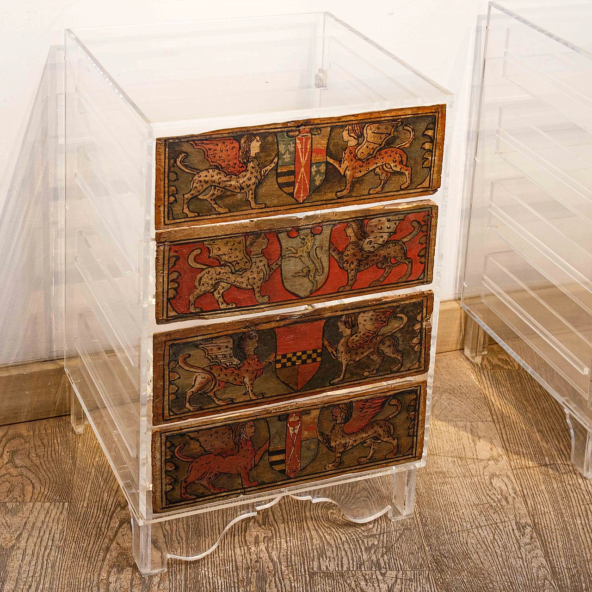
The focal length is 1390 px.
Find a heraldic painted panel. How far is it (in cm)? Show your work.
Position in the image: (299, 166)
Endpoints: (157, 188), (441, 145)
Span in the image = sqrt((441 - 157)**2 + (188 - 145)**2) = 287 px
Actual span ~ 37.5 cm
Depth = focal length * actual span / span in the image = 1390 * 37.5 / 287 = 181.6 cm
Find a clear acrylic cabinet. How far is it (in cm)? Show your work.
Position in the image: (127, 237)
Endpoints: (206, 552), (231, 22)
Span in the image = sqrt((231 - 206)**2 + (552 - 22)**2) = 531 px
Actual span ~ 77.8 cm
Depth = focal length * actual span / span in the image = 1390 * 77.8 / 531 = 203.7 cm
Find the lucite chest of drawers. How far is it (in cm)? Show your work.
Position in the image: (252, 271)
Endpoints: (248, 22), (256, 511)
Span in the image = sqrt((256 - 248)**2 + (511 - 22)**2) = 489 px
Actual span ~ 68.4 cm
Depth = focal length * actual span / span in the image = 1390 * 68.4 / 489 = 194.4 cm
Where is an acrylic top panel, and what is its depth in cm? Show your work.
Position in the image: (249, 72)
Endpoints: (69, 40), (448, 93)
Span in the image = sqrt((448 - 69)**2 + (93 - 40)**2) = 383 px
Actual span ~ 56.9 cm
Depth = focal length * actual span / span in the image = 1390 * 56.9 / 383 = 206.5 cm
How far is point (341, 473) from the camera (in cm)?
207.1
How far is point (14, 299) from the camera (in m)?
2.271
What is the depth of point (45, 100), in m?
2.147
